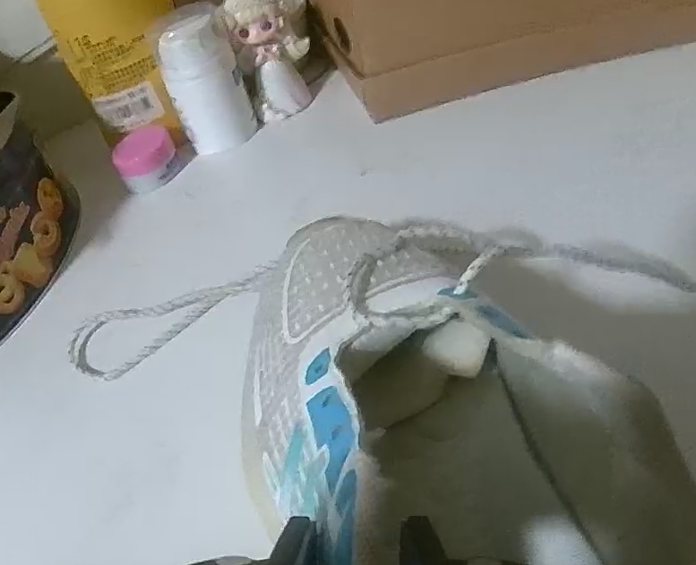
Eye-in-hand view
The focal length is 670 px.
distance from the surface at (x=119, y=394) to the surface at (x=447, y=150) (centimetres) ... 22.7
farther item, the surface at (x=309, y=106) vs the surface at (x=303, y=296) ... surface at (x=309, y=106)
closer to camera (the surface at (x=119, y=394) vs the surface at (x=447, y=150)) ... surface at (x=119, y=394)
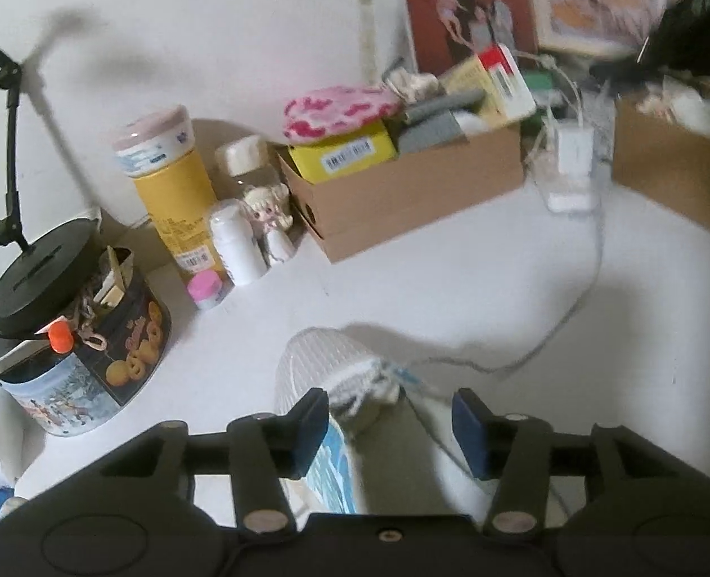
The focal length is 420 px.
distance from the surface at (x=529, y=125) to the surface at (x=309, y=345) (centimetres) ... 48.0
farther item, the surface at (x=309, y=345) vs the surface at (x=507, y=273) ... surface at (x=507, y=273)
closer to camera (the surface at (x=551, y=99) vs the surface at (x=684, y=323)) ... surface at (x=684, y=323)
